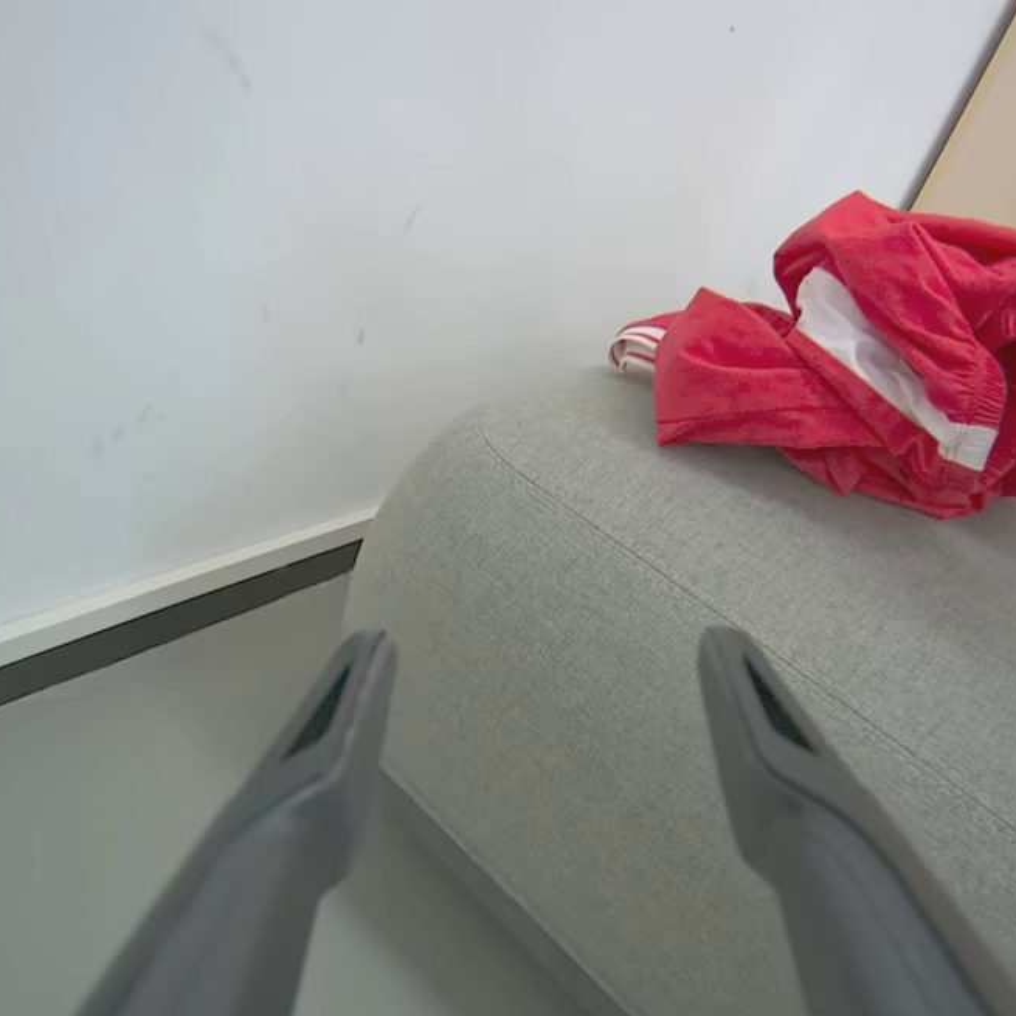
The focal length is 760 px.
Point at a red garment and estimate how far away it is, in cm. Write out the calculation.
Position in the image: (903, 385)
Endpoints: (868, 493), (937, 216)
Apparent size = sqrt((937 - 868)^2 + (493 - 216)^2) = 285 px
Actual size: about 13.9 cm
Depth = focal length * actual size / apparent size = 760 * 13.9 / 285 = 37.1 cm
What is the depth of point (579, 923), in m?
0.41
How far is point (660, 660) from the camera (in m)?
0.35
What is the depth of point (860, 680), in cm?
32.9
